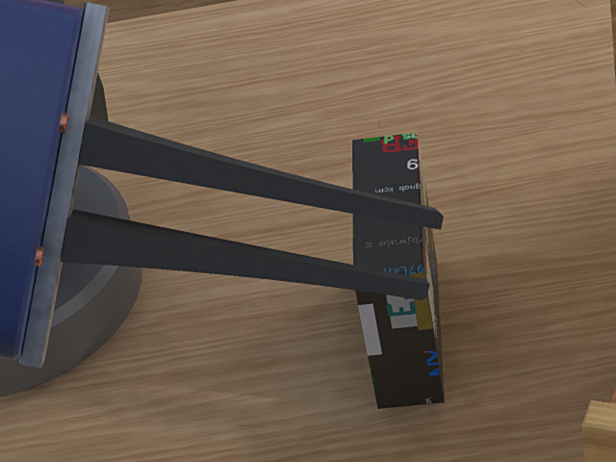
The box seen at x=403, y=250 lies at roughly 0.794 meters from the camera.
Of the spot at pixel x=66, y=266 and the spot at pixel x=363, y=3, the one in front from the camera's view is the spot at pixel x=66, y=266.
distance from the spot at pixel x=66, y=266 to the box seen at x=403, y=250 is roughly 0.169 meters
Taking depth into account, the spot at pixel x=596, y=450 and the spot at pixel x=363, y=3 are 0.437 meters apart.
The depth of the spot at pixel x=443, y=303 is 0.878 meters.
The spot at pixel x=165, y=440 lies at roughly 0.842 meters from the camera.
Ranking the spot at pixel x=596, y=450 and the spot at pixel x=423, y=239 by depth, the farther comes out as the spot at pixel x=423, y=239.
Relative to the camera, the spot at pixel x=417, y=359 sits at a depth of 0.816 meters.
